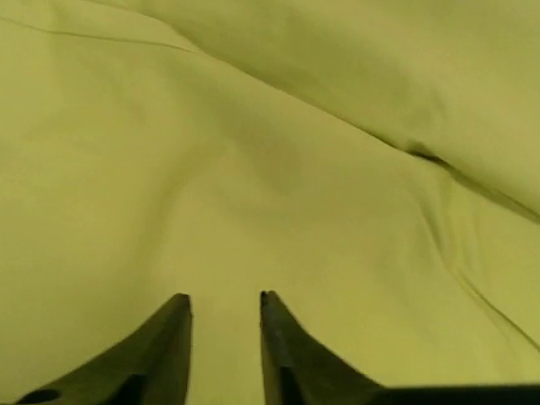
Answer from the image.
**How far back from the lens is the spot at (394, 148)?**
28.0 centimetres

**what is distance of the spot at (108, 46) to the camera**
27.3 centimetres

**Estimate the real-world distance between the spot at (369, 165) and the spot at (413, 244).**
5.1 centimetres

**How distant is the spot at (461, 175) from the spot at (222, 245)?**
13.9 centimetres

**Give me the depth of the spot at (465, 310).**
28.1 centimetres

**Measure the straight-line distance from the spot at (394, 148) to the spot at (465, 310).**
10.1 centimetres

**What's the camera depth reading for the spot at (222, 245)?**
27.8 centimetres

